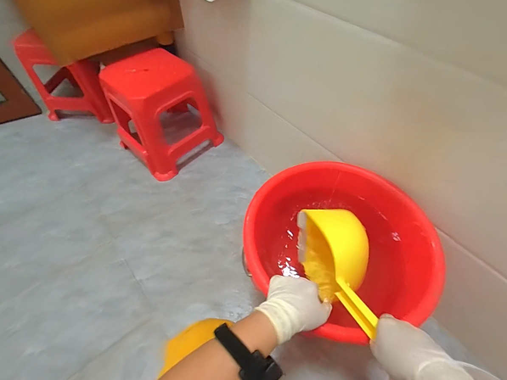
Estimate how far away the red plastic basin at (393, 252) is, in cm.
53.4
